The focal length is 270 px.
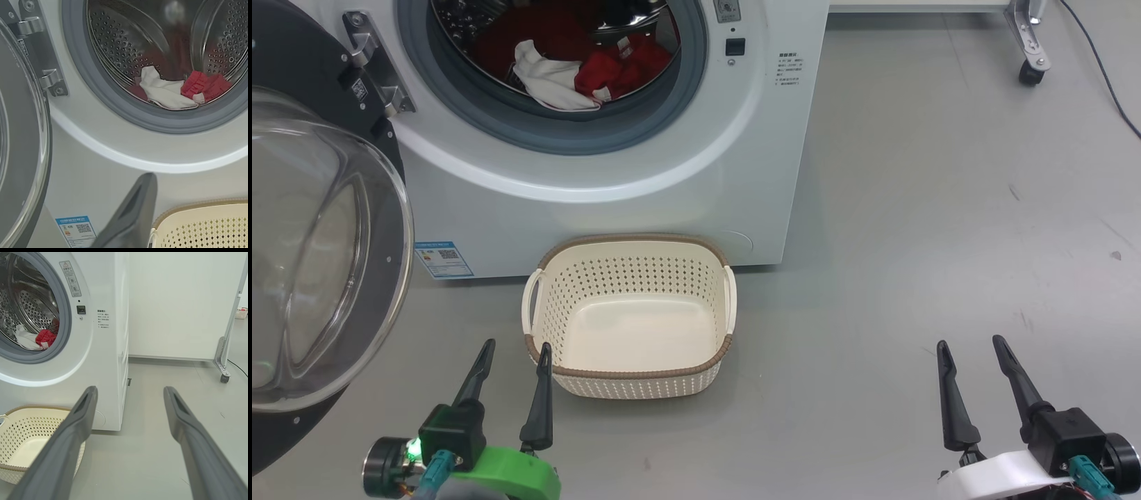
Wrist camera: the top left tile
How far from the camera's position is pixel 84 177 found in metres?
0.547

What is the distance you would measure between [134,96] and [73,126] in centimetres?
11.3

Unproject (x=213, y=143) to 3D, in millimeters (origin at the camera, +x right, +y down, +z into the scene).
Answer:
(162, 34, 474)

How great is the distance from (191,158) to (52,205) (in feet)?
1.008

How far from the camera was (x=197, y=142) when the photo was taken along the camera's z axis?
48.0cm

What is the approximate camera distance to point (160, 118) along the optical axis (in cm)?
47.8

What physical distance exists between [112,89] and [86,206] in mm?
268

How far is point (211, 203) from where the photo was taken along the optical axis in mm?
516

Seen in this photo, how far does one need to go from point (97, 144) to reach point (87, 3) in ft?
0.732

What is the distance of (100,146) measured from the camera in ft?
1.658

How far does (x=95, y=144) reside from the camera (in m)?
0.505

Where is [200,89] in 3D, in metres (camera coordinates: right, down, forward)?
(0.137, -0.064, 0.480)

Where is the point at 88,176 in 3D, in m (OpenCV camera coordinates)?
(-0.065, 0.102, 0.546)

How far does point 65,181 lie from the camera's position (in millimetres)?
559

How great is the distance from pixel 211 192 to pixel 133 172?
16.3 centimetres

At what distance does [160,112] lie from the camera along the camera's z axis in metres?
0.475

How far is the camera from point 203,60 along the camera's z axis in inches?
20.39

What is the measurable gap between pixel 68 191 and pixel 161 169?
0.194 meters
